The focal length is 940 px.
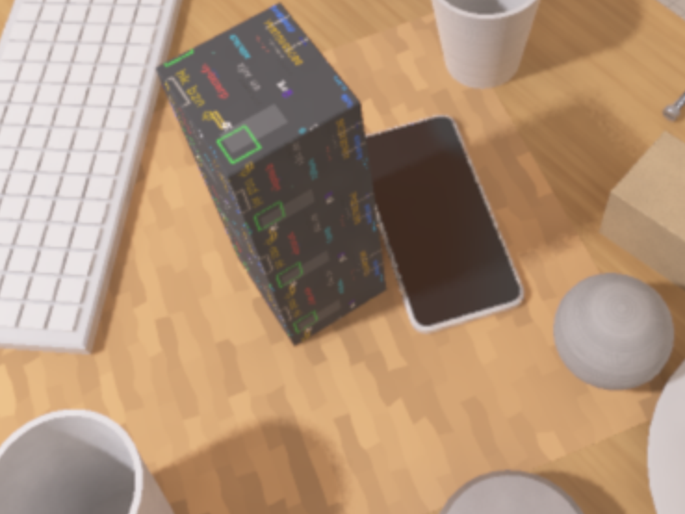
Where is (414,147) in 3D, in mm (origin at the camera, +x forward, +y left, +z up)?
(637, -49, 75)

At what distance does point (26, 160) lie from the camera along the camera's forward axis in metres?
0.652

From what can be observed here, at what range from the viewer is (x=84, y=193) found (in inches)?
25.15

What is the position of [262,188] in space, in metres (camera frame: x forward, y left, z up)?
(0.429, 0.037, 0.032)

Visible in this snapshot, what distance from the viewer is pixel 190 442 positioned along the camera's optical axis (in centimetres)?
56.9

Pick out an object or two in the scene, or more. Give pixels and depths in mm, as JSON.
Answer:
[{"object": "box", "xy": [684, 214], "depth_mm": 545}]

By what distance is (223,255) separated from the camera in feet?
2.045

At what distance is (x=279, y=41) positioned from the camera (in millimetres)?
437

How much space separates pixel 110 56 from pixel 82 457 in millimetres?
313

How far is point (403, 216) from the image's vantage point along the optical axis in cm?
61.4

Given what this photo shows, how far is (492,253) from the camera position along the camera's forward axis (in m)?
0.595

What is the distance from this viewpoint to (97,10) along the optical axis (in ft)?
2.327
